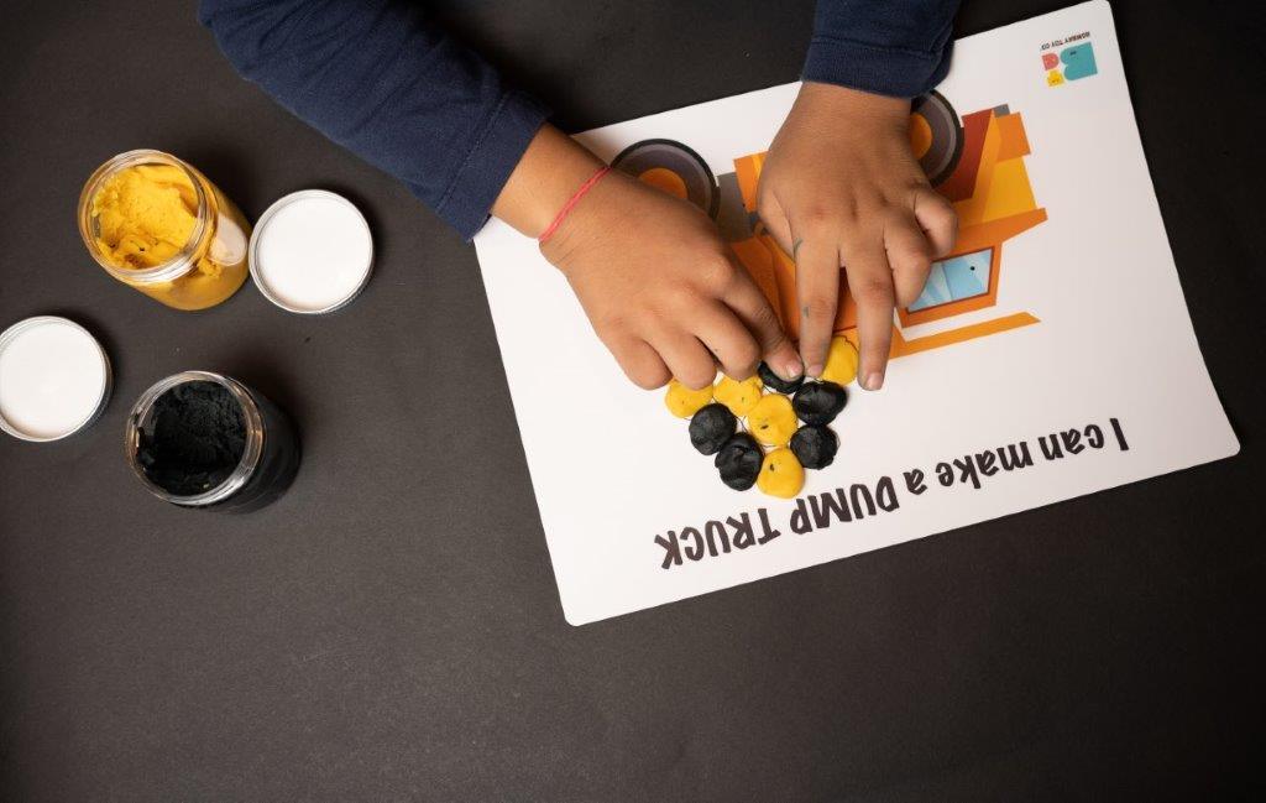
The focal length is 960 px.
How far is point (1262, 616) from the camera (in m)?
0.40
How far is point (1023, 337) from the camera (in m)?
0.41
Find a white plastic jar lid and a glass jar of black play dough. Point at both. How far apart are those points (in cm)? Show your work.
White plastic jar lid: pixel (312, 253), depth ~ 40.9 cm
Glass jar of black play dough: pixel (210, 443), depth ~ 37.2 cm
Difference in the image plane ~ 8.4 cm
Depth difference = 40.9 - 37.2 = 3.7 cm
Straight-line distance = sqrt(difference in the image plane**2 + depth difference**2) = sqrt(8.4**2 + 3.7**2) = 9.2 cm
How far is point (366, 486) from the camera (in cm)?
40.5
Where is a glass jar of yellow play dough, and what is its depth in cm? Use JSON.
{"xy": [163, 229], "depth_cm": 38.2}
